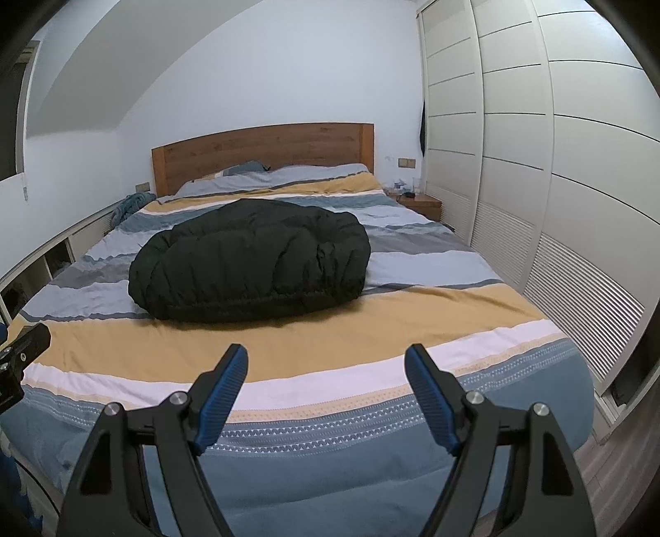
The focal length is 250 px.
> Estimate, in the real 3D scene, the distance from point 204,118 to point 246,98. (Unit: millimeters)
371 mm
> What's the extra depth of point 204,118 beyond point 313,362? (Unit: millimeters)
1186 mm
> Which sits closer to the camera, point 379,63 or point 383,265, in this frame?
point 383,265
> Tell me whether point 246,98 is closer to the camera than point 181,312. (Y/N)
N
